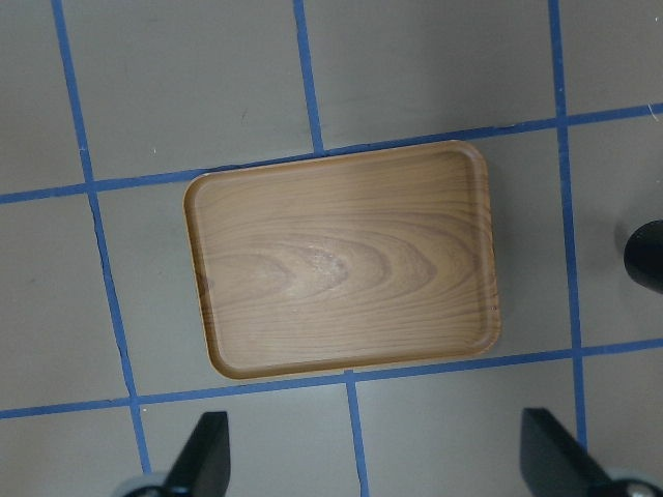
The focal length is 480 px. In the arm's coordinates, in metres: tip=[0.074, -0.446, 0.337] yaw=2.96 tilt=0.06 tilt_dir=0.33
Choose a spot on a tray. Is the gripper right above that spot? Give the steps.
Tray: at (346, 261)
Going straight down, the gripper lands at: (363, 261)
Offset right in the image: about -0.017 m
Offset up in the image: about 0.000 m
Image right, in the arm's axes = (cos(yaw), sin(yaw)) = (cos(2.96), sin(2.96)) = (-0.984, 0.181)
Image up, in the arm's axes = (-sin(yaw), cos(yaw)) = (-0.181, -0.984)
Move = offset right * image right + offset up * image up = -0.017 * (-0.984, 0.181) + 0.000 * (-0.181, -0.984) = (0.017, -0.003) m
Goal = tip + move = (0.074, -0.446) + (0.017, -0.003) = (0.091, -0.449) m
Length of the move = sqrt(0.017^2 + (-0.003)^2) = 0.017 m
Lined up (within 0.02 m)? 0.017 < 0.02, so yes
